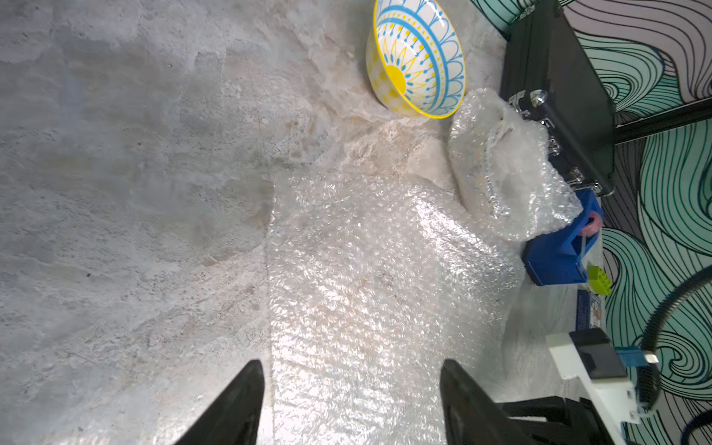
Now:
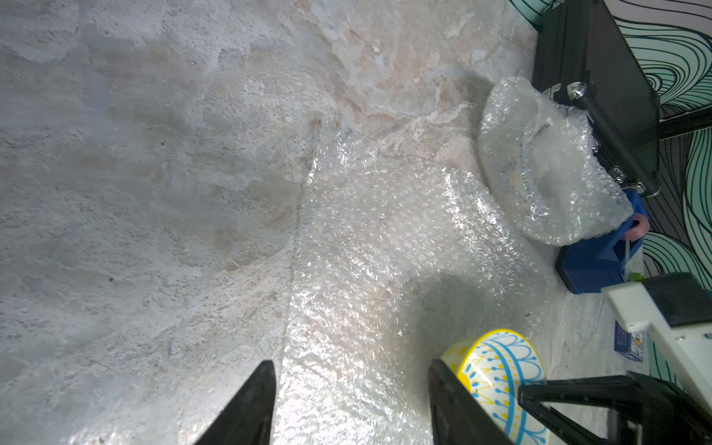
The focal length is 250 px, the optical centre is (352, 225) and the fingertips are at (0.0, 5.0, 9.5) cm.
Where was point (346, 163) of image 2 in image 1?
[320, 164]
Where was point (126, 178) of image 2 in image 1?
[103, 177]
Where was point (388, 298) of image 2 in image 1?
[363, 292]
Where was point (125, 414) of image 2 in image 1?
[104, 403]
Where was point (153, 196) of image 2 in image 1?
[131, 194]
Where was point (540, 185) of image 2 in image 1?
[503, 187]
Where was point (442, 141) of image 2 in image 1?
[414, 143]
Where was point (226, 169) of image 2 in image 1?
[204, 168]
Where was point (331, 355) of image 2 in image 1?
[309, 346]
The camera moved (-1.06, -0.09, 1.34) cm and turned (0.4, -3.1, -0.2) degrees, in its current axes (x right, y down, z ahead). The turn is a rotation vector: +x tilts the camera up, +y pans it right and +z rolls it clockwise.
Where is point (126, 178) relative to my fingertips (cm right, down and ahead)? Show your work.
In image 1: (103, 177)
Lens distortion: small
Without the rotation = (103, 177) rotated by (-0.4, 3.1, 0.2) degrees = (129, 180)
Shift in x = 129 - 126 = 3 px, too small to triangulate
Depth ≈ 15.2 cm
Right of the camera ≈ -13.8 cm
Down from the camera ≈ -2.7 cm
From the fingertips = (right, down, depth) - fingertips = (-13.8, -2.7, 15.2) - (0.0, 5.0, 9.5) = (-13.8, -7.7, 5.7) cm
Between the fingers? no
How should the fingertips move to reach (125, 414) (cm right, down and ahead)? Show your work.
In image 1: (104, 403)
Lens distortion: small
Without the rotation = (104, 403) rotated by (-0.4, 3.1, 0.2) degrees = (128, 396)
Shift in y = 396 - 414 = -18 px
Pixels from centre = 396 - 225 = 171 px
Depth = (focal length · move down - pixels from centre · move ahead) / shift = (250 · (-0.09) - 171 · 1.34) / (-18) = (-22.5 - 229.14) / (-18) = -251.64 / (-18) = 14.0 cm
Right of the camera ≈ -12.8 cm
Down from the camera ≈ 10.0 cm
From the fingertips = (right, down, depth) - fingertips = (-12.8, 10.0, 14.0) - (0.0, 5.0, 9.5) = (-12.8, 5.0, 4.5) cm
Between the fingers? no
